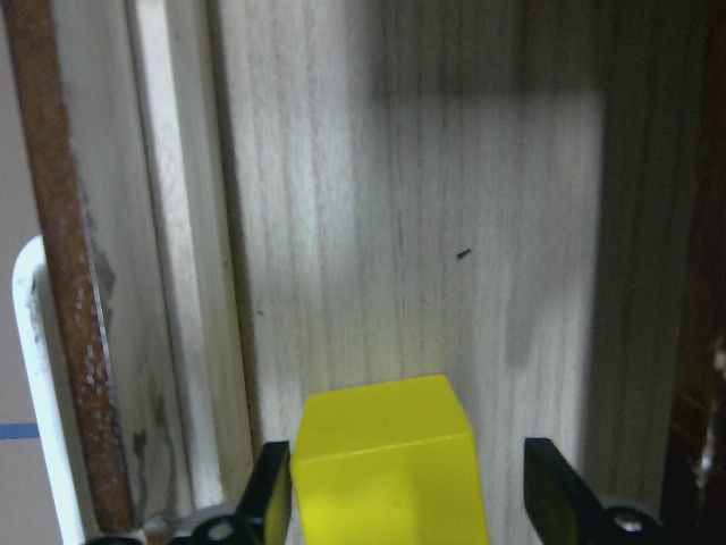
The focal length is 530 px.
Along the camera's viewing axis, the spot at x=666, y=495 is 4 inches out.
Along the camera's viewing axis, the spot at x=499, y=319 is 7 inches out.
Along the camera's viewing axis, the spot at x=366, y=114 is 7 inches out.
